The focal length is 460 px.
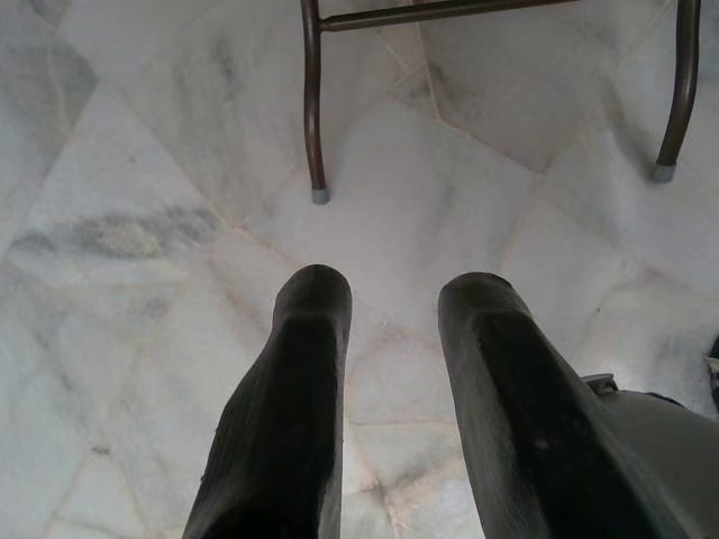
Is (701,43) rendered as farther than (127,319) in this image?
No

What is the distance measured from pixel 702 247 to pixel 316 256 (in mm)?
518

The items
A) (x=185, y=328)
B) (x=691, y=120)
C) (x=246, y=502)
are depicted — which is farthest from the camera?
(x=185, y=328)

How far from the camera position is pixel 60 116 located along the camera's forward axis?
78.3cm

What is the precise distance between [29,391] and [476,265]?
75.5 centimetres

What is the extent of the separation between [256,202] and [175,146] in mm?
169

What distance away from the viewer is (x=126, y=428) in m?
0.734

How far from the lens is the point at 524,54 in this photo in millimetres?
644

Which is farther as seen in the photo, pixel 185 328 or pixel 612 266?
pixel 185 328

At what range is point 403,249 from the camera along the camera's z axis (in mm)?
658

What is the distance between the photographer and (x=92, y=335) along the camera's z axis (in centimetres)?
75.0

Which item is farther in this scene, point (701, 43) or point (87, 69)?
point (87, 69)

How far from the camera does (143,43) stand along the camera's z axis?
0.756 m

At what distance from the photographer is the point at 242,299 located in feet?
2.299

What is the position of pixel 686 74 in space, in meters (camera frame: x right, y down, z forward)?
(0.371, -0.222, 0.518)

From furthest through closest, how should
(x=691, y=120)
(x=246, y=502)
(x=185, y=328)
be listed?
(x=185, y=328) > (x=691, y=120) > (x=246, y=502)

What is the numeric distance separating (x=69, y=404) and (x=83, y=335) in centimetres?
11.7

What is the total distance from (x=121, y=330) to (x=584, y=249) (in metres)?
0.708

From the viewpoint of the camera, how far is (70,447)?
752 millimetres

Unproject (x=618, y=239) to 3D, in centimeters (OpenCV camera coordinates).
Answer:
(34.5, -4.1, 61.1)

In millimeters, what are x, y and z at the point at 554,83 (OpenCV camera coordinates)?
(270, -260, 635)

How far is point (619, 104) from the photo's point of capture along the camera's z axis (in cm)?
61.9

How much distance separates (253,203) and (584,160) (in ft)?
1.568
